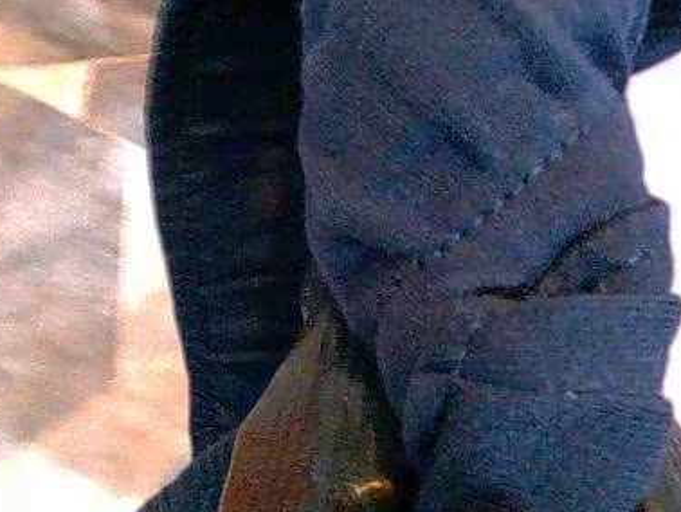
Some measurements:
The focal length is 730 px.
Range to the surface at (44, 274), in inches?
32.4 in
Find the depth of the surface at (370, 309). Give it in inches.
2.6 in
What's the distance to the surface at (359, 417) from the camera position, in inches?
2.5 in
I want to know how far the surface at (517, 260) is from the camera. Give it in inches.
2.4 in
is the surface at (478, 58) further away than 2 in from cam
yes
